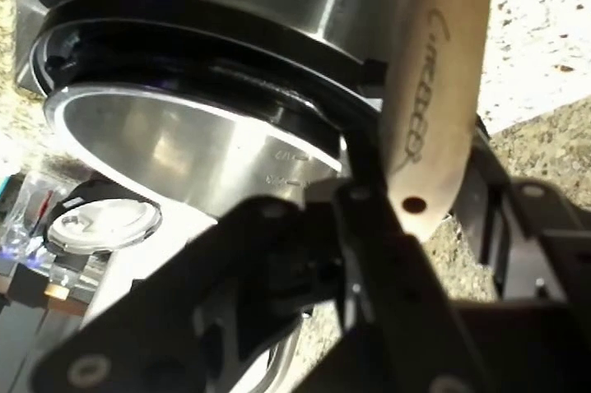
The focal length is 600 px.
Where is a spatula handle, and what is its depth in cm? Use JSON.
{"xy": [449, 29], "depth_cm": 14.5}
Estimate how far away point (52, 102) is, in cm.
30.6
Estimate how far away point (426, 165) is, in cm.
14.5
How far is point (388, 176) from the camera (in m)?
0.147
